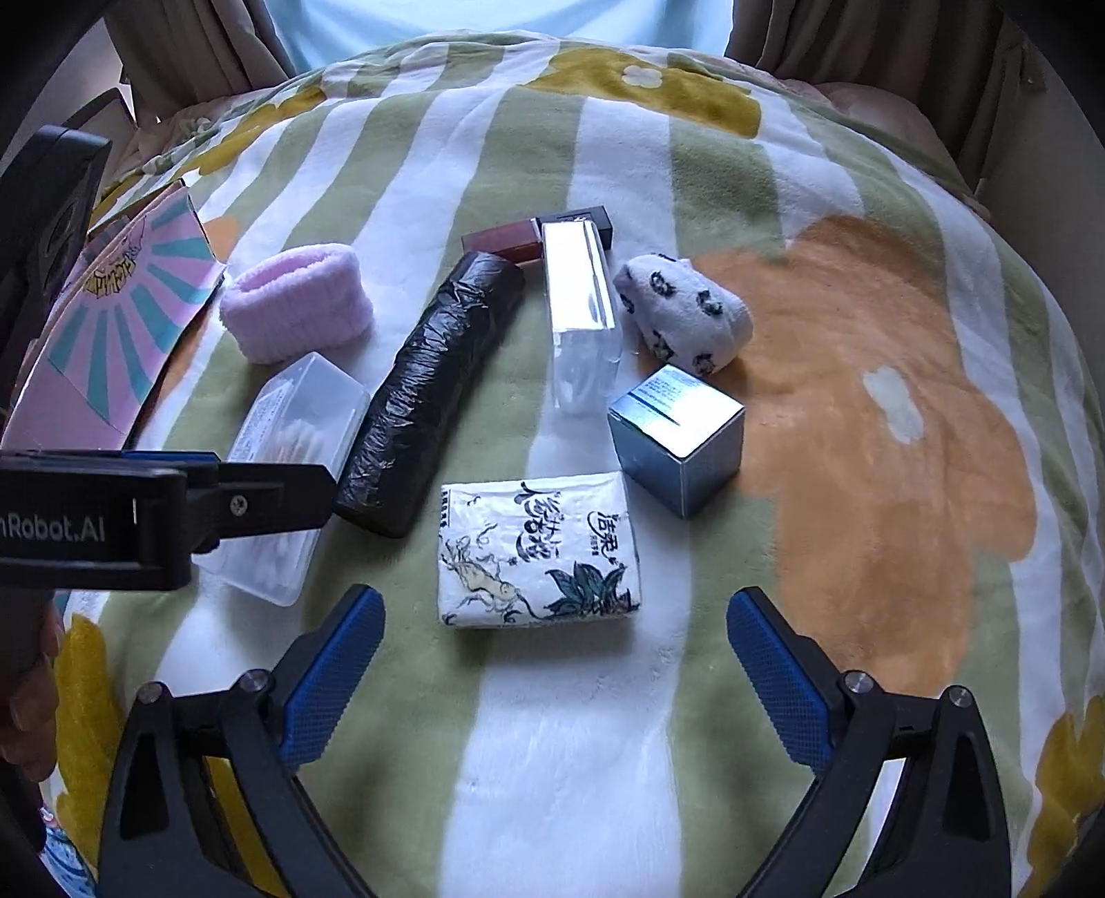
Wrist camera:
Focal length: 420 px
Operator: With y pointing up, when moving the mouse from the printed tissue pack to the spotted white sock seen at [684, 318], is the vertical offset positive or negative?
Robot: positive
Operator: If a level laser beam moves downward across the image from its top, which of the spotted white sock seen at [684, 318] or the printed tissue pack does it cross first?
Robot: the spotted white sock
